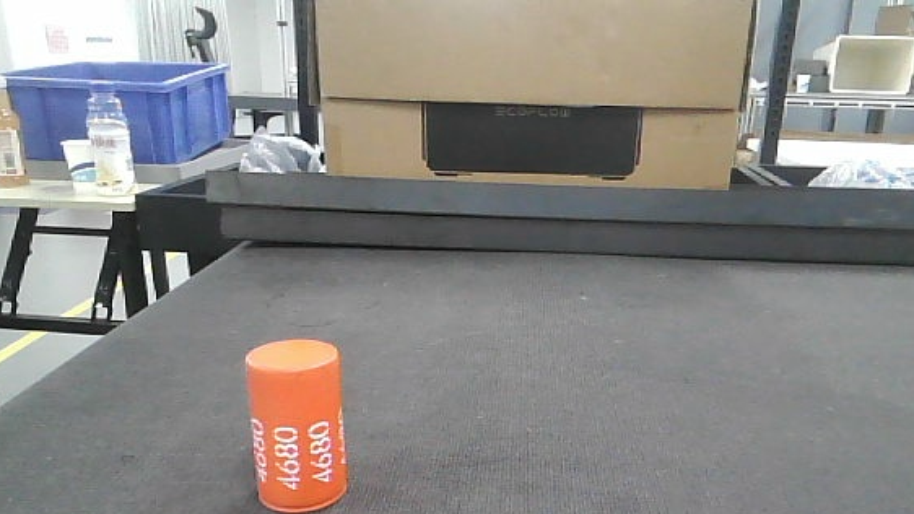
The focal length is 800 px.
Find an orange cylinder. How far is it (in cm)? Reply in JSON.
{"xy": [298, 426], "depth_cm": 39.6}
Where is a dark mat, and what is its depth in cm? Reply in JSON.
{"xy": [713, 423], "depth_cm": 52.2}
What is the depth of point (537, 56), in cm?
86.2
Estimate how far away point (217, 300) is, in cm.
75.3
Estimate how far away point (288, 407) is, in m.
0.392
